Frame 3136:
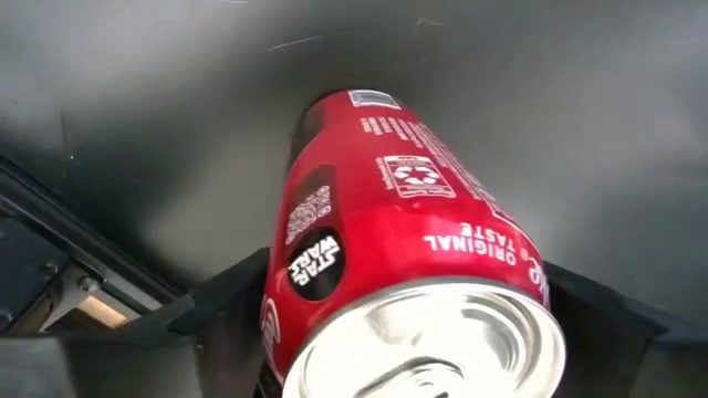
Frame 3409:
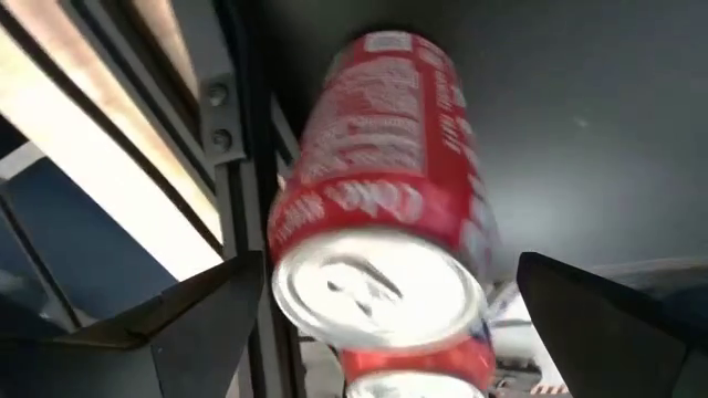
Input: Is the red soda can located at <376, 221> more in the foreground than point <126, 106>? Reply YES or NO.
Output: YES
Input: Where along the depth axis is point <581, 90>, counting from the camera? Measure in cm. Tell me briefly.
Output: 17.8cm from the camera.
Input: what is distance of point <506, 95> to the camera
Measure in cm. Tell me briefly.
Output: Approximately 18.6cm.
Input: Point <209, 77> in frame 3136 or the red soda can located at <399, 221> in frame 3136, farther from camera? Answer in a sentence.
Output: I'd go with point <209, 77> in frame 3136.
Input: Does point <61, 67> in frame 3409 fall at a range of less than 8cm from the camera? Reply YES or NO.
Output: NO
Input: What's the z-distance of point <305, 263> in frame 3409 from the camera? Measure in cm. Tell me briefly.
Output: Roughly 9.2cm.
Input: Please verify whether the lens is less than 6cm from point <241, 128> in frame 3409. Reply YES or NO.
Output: NO
